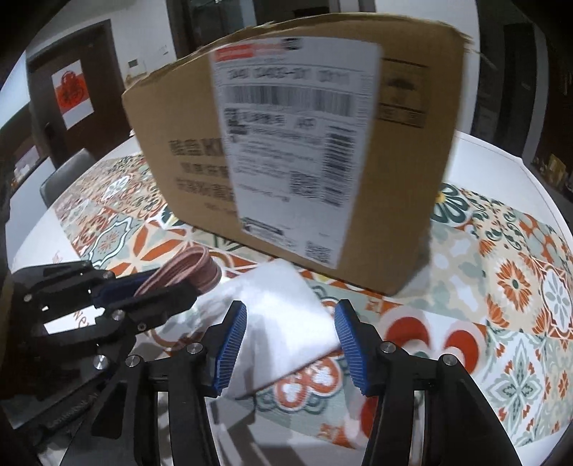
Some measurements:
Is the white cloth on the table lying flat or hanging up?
The white cloth is lying flat on the table.
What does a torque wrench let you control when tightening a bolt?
How much torque is applied
What distance is there between the point at x=213, y=173 and the box at x=186, y=143, in m?
0.029
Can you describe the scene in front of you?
A brown cardboard box with a large printed label stands on a table covered with a colourful floral and geometric pattern. A white piece of cloth lies in front of it, with black gripper parts reaching in from the bottom and left. Behind the table there are dark openings or doors, a chair and a paper with a red picture on it.
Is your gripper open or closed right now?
It's open.
